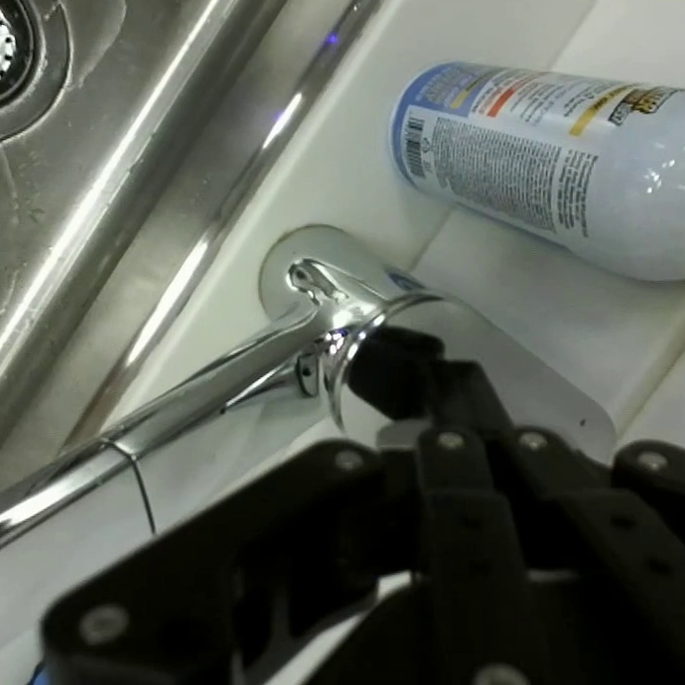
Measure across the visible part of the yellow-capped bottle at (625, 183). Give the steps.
Actual span ≈ 6.2 cm
Edge pixels: (613, 270), (640, 83)
Span in the image = √((640 − 613)² + (270 − 83)²) = 189 px
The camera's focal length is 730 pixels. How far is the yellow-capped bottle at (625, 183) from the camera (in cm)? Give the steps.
Depth = focal length × actual span ÷ span in the image = 730 × 6.2 ÷ 189 = 23.9 cm
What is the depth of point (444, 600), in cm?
8.2
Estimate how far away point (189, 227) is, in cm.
41.9
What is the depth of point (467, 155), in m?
0.298
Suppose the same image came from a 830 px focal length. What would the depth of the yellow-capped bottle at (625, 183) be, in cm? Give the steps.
Depth = focal length × actual span ÷ span in the image = 830 × 6.2 ÷ 189 = 27.2 cm
